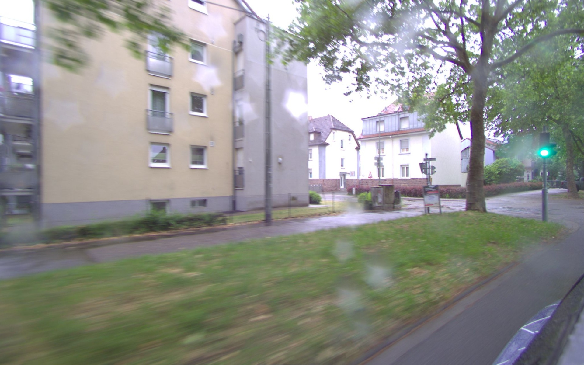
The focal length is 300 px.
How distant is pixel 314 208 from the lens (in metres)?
17.6

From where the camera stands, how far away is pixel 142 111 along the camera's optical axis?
14.4 metres

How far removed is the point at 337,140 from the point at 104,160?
39.3 metres

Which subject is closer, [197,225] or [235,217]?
[197,225]

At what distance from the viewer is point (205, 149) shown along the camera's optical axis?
16.6m

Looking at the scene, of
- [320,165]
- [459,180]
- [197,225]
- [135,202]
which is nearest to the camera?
[197,225]

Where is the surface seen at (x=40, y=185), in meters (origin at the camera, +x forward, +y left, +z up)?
(12.02, 9.86, -0.23)

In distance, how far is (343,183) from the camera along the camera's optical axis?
165 feet

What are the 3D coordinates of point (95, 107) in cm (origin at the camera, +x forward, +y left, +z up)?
(1310, 837, 299)

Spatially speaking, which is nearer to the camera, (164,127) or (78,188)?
(78,188)

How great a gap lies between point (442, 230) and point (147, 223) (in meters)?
8.92

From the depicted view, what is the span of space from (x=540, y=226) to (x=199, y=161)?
1450cm

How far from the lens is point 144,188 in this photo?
14377 mm

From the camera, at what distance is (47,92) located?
475 inches

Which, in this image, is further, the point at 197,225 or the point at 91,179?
the point at 91,179

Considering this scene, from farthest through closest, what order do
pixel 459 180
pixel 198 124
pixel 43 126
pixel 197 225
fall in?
pixel 459 180
pixel 198 124
pixel 43 126
pixel 197 225

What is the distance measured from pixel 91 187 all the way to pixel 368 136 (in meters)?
33.6

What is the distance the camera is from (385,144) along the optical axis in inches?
1526

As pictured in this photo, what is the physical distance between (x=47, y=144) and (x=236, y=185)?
8.83 meters

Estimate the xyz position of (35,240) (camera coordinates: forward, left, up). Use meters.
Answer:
(8.04, 6.73, -1.57)

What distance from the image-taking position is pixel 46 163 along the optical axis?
12.0 metres

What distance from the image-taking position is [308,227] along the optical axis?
409 inches

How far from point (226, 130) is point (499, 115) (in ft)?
84.7
